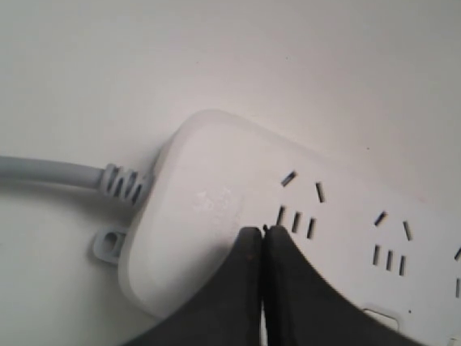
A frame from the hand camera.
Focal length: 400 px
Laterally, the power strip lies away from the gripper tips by 0.072 meters to the right.
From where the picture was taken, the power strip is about 0.164 meters away.
